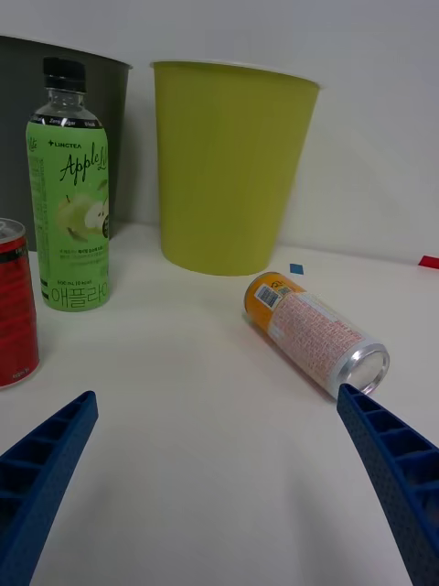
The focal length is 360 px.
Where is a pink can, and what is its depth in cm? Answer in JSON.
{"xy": [315, 331], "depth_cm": 27.4}
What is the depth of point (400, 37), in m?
0.457
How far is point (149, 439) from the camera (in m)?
0.222
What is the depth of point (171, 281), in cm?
42.9
